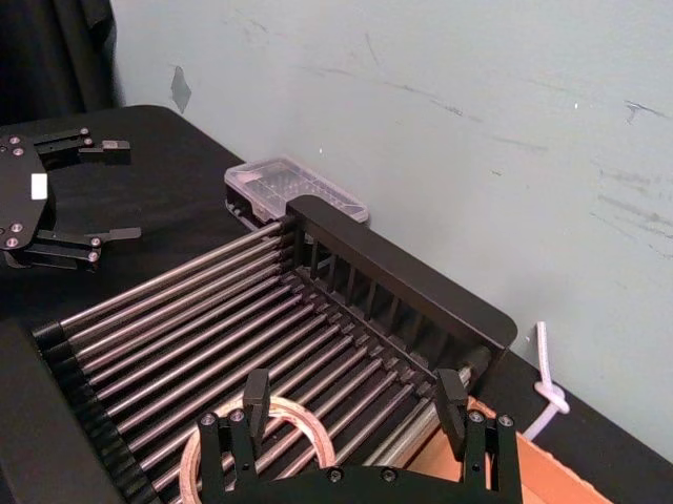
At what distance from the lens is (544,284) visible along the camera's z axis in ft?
1.10

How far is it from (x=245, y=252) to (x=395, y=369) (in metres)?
0.16

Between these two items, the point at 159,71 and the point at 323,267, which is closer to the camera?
the point at 323,267

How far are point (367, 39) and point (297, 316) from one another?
0.26 meters

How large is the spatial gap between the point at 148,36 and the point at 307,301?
1.999 feet

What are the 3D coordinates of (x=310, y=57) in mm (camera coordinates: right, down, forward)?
(-30, -214, 438)

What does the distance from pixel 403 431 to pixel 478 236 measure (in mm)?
201

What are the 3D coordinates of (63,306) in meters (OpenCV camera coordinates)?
(-0.243, 0.042, 0.362)

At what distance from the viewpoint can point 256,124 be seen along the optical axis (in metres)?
0.56

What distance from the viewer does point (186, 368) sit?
31.3 cm

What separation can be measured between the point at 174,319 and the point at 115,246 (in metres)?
0.08

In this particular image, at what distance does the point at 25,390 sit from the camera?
20.8cm

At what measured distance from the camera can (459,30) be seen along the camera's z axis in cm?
31.2

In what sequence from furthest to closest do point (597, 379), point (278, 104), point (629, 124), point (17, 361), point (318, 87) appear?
point (278, 104) > point (318, 87) > point (597, 379) > point (629, 124) > point (17, 361)

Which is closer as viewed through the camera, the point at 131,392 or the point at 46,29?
the point at 131,392

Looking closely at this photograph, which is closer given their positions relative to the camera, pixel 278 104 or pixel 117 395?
pixel 117 395

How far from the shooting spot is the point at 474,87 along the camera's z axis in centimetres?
31.9

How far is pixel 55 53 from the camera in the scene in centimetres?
75.2

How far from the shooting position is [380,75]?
14.99 inches

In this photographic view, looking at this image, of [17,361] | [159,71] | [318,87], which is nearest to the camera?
[17,361]

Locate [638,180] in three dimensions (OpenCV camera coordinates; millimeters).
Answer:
(192, -50, 263)

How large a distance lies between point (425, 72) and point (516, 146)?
0.329 feet

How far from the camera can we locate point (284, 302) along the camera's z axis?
374 mm
